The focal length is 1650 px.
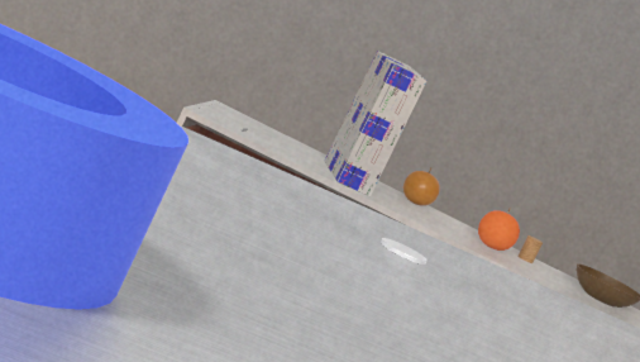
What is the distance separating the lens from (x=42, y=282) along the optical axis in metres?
0.421

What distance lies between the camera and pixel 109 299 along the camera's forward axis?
45.2 cm

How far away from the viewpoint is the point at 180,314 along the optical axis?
47.7 cm

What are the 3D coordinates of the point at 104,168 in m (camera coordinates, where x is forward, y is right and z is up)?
(0.418, -0.054, 0.003)

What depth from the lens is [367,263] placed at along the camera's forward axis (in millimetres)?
689

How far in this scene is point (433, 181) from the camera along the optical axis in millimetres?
2720

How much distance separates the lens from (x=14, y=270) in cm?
41.4

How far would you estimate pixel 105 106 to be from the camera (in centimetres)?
47.7

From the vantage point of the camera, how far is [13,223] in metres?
0.409

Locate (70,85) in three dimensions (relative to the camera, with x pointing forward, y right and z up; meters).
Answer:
(0.488, -0.073, 0.028)

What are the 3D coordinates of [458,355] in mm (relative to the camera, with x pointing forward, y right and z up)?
(599, 50, -63)

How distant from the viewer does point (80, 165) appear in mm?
413
